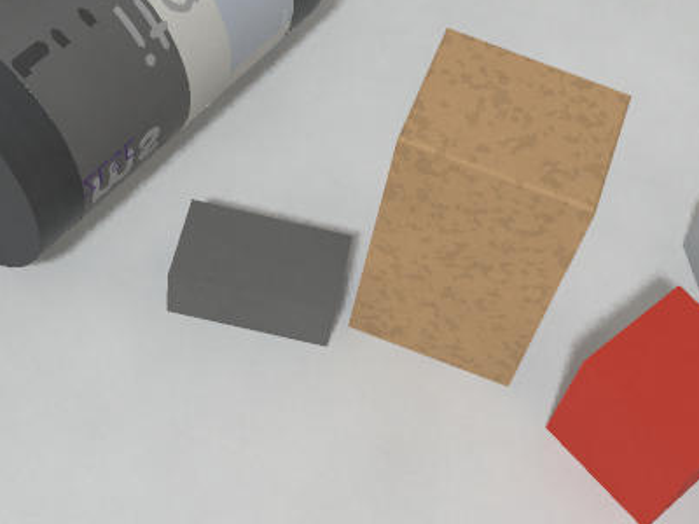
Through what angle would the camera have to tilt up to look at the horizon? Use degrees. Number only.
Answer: 56
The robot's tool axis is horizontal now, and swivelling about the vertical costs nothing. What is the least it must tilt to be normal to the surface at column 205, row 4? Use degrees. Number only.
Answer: 38
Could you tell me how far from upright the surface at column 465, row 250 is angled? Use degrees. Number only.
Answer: 0
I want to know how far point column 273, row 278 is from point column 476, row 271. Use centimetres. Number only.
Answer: 5.4
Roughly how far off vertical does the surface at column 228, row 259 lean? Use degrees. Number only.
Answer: 90
